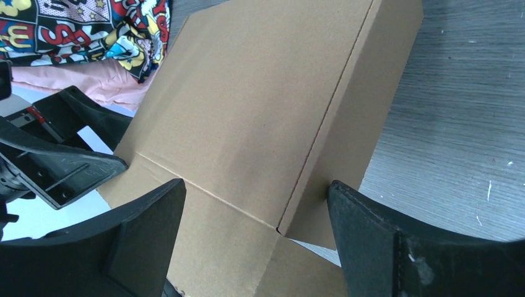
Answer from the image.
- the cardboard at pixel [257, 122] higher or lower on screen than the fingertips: higher
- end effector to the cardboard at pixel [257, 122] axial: 3.2 centimetres
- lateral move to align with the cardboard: right by 0.2 centimetres
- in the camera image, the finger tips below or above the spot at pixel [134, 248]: above
